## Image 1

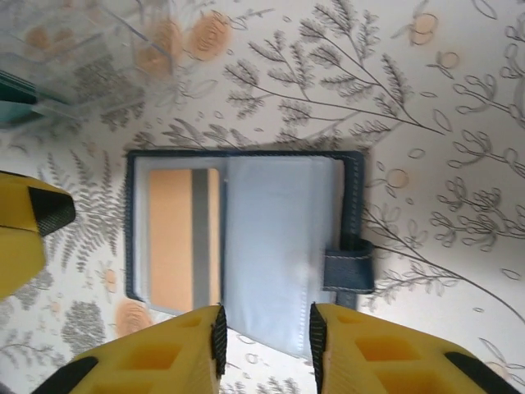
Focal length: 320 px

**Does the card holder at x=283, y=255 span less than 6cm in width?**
No

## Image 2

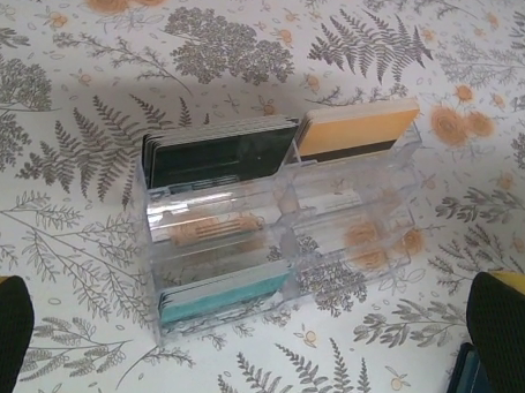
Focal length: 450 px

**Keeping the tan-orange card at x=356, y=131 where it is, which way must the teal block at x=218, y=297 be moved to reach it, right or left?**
Right

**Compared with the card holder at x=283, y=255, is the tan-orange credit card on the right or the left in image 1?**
Left

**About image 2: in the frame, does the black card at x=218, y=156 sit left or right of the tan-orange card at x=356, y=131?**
Left

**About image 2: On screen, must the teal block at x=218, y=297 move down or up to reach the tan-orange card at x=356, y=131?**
Up

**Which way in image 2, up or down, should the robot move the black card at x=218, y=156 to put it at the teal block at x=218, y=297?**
Down

